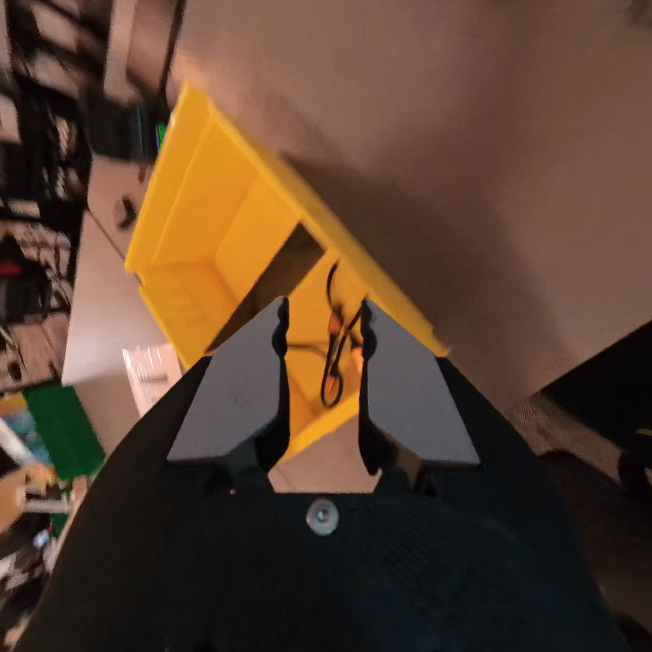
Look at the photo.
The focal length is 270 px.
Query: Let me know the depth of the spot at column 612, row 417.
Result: 13.8 in.
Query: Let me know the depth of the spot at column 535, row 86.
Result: 7.5 in.
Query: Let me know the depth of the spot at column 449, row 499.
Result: 2.2 in.
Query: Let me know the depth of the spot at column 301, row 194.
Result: 9.3 in.
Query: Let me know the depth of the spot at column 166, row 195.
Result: 11.4 in.
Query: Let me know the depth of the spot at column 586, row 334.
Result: 7.8 in.
